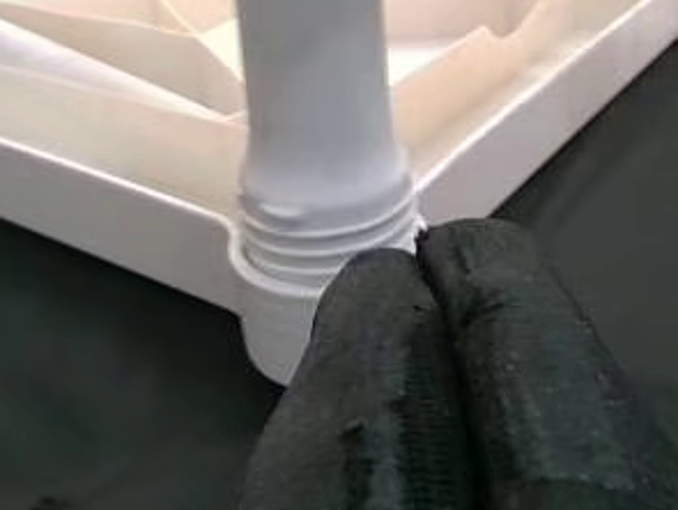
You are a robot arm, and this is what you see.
Work out whether the point at <380, 269> or the point at <286, 230> is the more distant one.
Answer: point at <286, 230>
What distance separates the point at <437, 348> from the camera in cm? Digits only.
Answer: 7.3
As seen in the photo, which lies farther from the camera: the point at <465, 377> or the point at <12, 166>?
Answer: point at <12, 166>
What's the camera's distance to the point at <511, 488> in cm? Digits only.
Answer: 6.2
